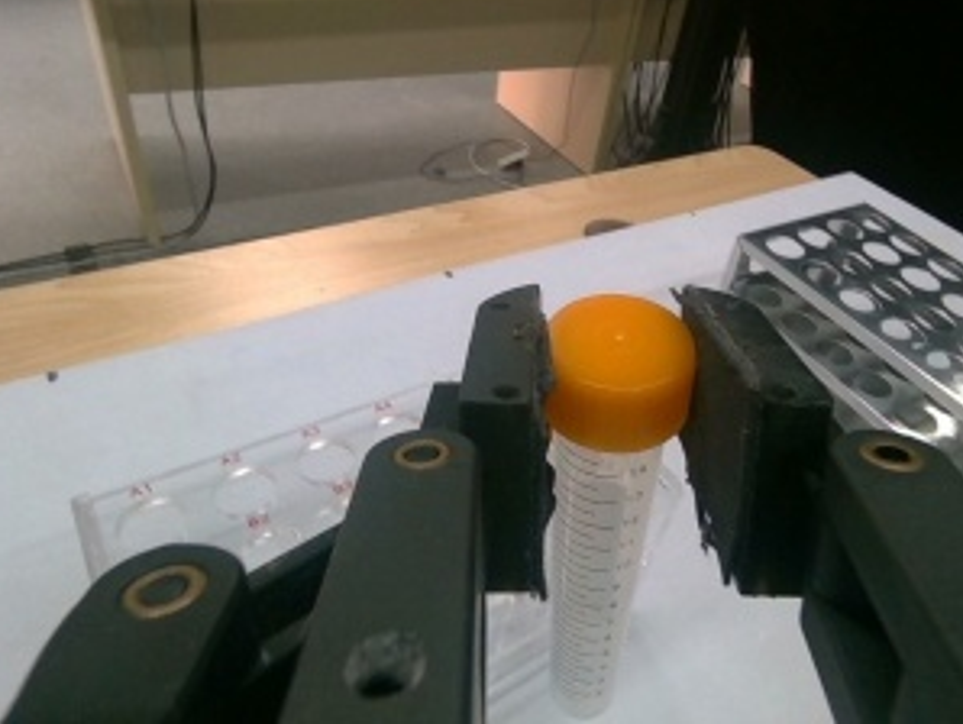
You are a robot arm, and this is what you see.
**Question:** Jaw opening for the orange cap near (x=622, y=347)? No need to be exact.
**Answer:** 18mm

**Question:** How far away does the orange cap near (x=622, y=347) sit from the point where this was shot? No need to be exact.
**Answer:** 96mm

